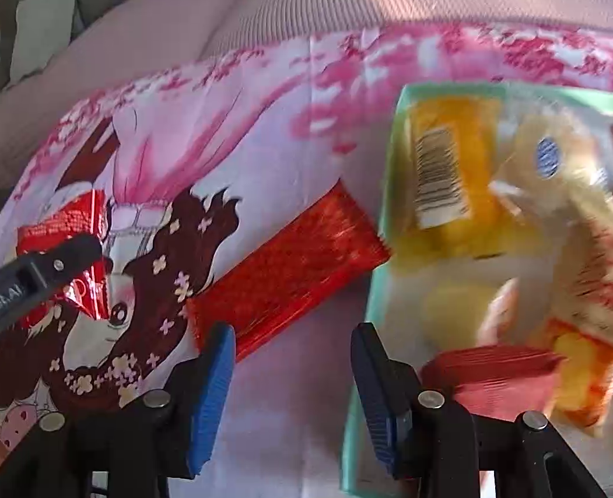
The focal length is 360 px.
In camera coordinates, the green tray located at 399,292 has a depth of 175 millimetres.
In camera coordinates, pixel 217,55 has a depth of 381 millimetres.
In camera coordinates, pixel 433,74 has a depth of 250 millimetres.
In camera coordinates, pixel 48,274 has a depth of 111 millimetres.
In camera coordinates, pixel 286,203 has a depth of 236 millimetres.
In camera coordinates, pixel 448,73 has a depth of 245 millimetres.
The scene depth at pixel 55,53 is 854 millimetres.
The estimated depth of pixel 259,291 from the camera is 185 millimetres.
